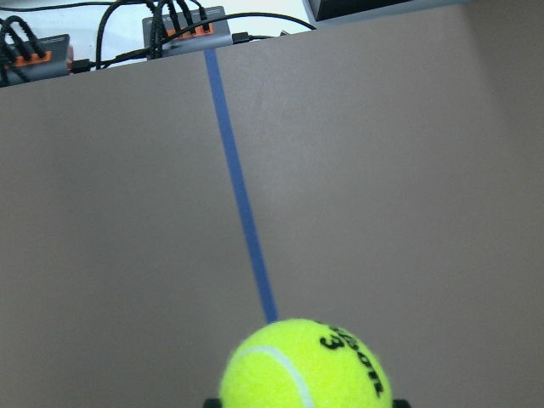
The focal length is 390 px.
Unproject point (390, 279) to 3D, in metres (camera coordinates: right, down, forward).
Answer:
(0.091, 0.059, 0.300)

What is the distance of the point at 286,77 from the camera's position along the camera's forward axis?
0.332 metres

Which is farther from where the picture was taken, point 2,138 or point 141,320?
point 2,138

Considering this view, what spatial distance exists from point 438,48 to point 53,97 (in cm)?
32.9

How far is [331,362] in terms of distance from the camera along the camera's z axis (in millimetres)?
126

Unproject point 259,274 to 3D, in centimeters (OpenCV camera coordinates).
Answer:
(-0.9, 5.5, 29.7)

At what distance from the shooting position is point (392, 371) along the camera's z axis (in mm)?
287

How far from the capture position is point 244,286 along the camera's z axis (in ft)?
0.967

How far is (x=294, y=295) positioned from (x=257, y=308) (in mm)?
29

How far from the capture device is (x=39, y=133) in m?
0.311

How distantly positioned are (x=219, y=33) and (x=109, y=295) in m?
0.258

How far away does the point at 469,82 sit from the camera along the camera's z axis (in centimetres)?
34.0

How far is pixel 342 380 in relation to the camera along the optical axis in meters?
0.122

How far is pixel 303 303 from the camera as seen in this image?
0.294 m

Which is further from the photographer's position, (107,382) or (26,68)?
(26,68)

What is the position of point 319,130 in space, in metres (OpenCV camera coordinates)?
(0.039, -0.059, 0.324)

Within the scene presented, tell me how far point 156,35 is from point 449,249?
0.316 meters

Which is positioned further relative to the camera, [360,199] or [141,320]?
[360,199]

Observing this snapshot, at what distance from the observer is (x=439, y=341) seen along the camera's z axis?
0.293 metres

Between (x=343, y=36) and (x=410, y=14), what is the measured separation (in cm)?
6.7

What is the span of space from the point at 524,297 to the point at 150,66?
0.352 meters

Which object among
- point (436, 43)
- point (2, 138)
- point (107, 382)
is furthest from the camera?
point (436, 43)

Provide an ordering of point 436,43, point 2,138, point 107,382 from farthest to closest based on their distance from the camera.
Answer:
point 436,43
point 2,138
point 107,382
